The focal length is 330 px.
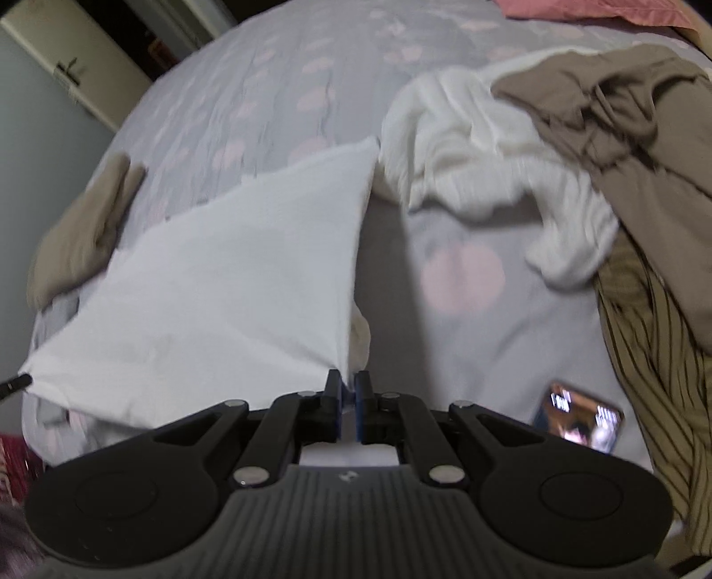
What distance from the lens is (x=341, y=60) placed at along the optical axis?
0.518 metres

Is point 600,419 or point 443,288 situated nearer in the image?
point 600,419

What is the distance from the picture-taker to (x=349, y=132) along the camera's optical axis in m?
0.408

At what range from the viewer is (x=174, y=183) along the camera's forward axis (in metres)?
0.543

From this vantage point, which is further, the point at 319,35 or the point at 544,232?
the point at 319,35

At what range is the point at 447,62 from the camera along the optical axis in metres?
0.412

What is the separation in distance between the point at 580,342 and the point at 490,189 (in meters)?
0.148

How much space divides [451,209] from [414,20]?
0.551m

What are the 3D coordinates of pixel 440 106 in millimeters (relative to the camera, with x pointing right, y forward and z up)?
(93, 302, 208)

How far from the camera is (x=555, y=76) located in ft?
0.741

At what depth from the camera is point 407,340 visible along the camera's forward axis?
0.277 metres

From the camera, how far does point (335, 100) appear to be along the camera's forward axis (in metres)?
0.456

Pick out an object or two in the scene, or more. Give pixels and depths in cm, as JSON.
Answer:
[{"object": "lit phone", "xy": [578, 423], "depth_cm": 19.1}]

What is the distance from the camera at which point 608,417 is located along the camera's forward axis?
183mm

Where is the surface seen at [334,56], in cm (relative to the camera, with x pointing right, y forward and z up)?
(-3.7, 53.7, 49.2)

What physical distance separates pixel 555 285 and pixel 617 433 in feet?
0.438

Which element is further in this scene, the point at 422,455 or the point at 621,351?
the point at 621,351

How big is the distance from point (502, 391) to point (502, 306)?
7.0 cm
